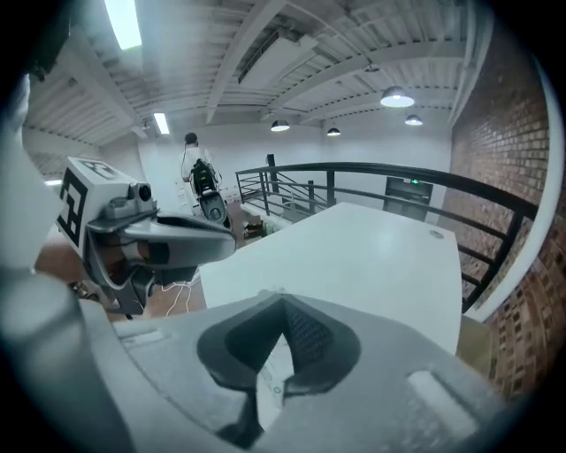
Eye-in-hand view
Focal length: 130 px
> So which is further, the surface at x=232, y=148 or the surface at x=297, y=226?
the surface at x=232, y=148
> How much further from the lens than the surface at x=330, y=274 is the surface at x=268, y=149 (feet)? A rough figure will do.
around 14 feet
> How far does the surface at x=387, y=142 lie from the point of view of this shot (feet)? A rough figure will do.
around 13 feet
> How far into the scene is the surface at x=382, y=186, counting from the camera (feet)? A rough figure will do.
around 16 feet
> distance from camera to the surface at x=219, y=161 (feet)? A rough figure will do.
around 13 feet
